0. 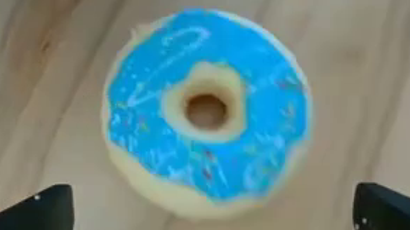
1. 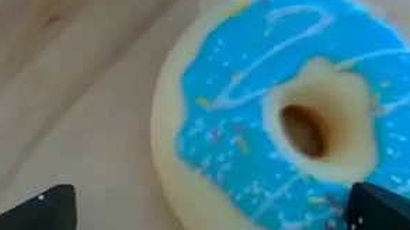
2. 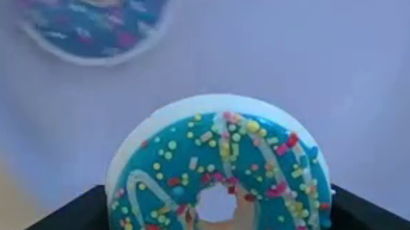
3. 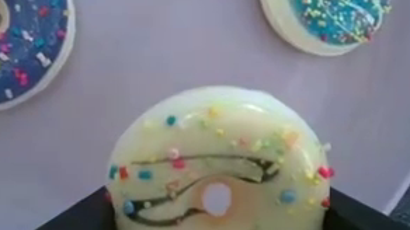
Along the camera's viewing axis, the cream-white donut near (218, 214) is 0.093 m out.
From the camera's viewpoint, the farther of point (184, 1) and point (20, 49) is point (184, 1).
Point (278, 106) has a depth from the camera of 0.094 m.
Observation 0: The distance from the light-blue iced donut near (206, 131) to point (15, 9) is 0.111 m.
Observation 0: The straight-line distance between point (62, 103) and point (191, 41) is 0.065 m.
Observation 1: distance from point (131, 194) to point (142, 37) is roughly 0.047 m
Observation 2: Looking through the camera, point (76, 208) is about 0.088 m away.
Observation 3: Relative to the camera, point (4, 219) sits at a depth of 0.119 m.
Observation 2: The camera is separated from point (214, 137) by 0.088 m.
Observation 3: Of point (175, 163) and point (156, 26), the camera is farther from point (156, 26).
